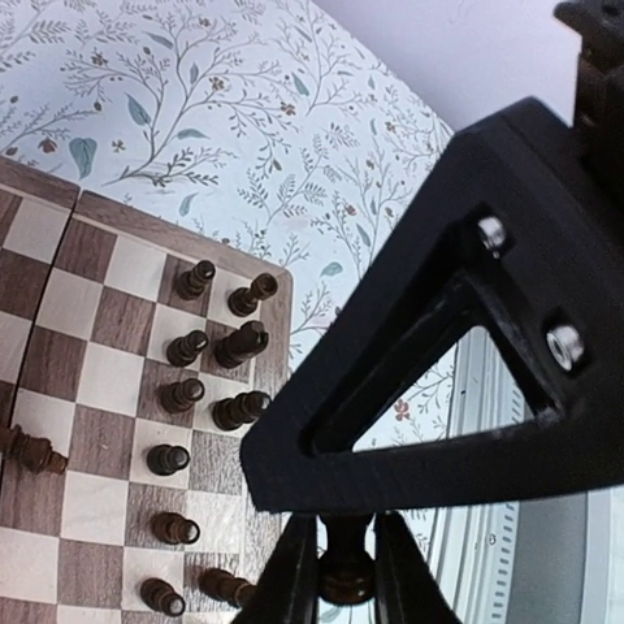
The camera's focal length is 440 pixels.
The dark pawn at (185, 350) left of the gripper?
Yep.
Is the dark pawn at (185, 350) beyond where the jaws end up after a 0.16 meters advance along their pointing direction?
Nope.
Compute the distance along the gripper's forward axis from the finger tips to the dark rook at (246, 343).
0.121 meters.
lateral delta fingertips to the dark rook at (246, 343)
0.049 meters to the left.
